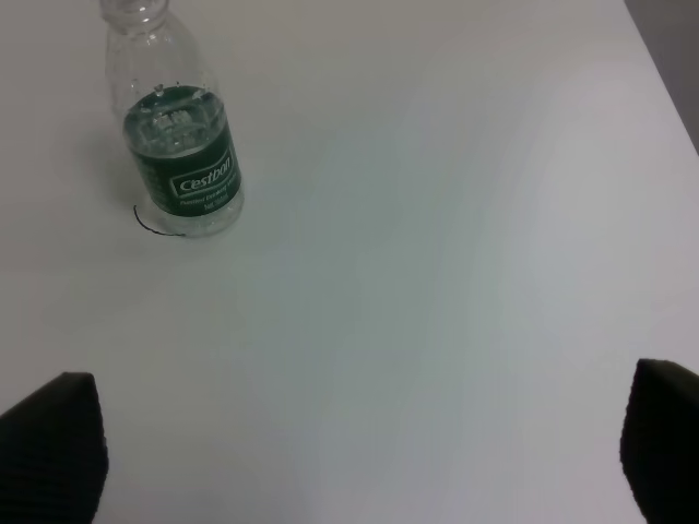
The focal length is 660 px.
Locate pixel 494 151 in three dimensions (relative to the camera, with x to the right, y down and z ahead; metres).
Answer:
(0.109, -0.085, 0.488)

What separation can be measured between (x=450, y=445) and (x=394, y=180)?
0.198 meters

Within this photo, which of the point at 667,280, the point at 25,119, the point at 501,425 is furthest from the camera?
the point at 25,119

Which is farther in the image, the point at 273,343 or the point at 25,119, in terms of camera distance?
the point at 25,119

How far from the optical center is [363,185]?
468 millimetres

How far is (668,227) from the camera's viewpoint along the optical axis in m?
0.442

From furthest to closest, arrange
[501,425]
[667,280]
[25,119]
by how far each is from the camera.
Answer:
[25,119]
[667,280]
[501,425]

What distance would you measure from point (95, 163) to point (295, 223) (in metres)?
0.158

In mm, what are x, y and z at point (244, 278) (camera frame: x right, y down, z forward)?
(-66, 8, 419)

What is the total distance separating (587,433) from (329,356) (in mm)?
147

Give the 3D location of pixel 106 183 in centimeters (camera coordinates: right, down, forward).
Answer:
(-17.0, -5.8, 46.9)

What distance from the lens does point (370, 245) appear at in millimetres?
436

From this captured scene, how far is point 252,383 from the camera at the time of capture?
1.230ft

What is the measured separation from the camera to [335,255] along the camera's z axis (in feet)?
1.411

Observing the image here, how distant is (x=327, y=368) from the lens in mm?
380

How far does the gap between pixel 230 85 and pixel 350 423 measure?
30.6 cm

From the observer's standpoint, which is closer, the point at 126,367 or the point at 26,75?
the point at 126,367

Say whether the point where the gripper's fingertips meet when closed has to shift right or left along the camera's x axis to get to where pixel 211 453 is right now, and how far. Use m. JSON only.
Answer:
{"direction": "left", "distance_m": 0.076}

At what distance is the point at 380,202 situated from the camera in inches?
18.04

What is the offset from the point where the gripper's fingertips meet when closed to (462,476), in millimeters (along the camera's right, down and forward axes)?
(55, 78, 222)

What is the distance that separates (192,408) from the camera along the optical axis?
0.366 m

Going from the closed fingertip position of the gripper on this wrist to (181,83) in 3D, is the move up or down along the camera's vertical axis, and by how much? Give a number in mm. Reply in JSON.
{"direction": "up", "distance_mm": 128}

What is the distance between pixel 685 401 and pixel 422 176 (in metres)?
0.379

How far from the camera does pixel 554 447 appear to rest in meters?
0.352

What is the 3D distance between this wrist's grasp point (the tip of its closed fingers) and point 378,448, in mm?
241

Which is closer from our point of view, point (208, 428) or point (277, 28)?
point (208, 428)

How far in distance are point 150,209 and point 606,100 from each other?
0.356m
